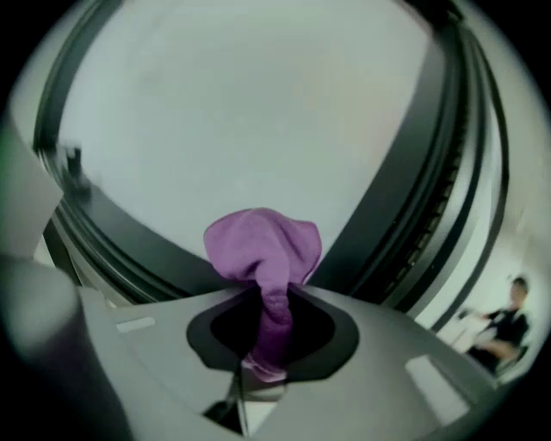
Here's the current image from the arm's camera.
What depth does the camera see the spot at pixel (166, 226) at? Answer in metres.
around 0.150m
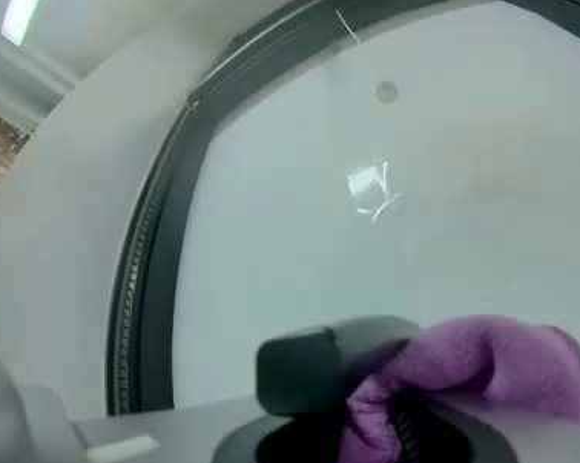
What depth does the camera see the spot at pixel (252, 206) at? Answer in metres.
around 0.402m
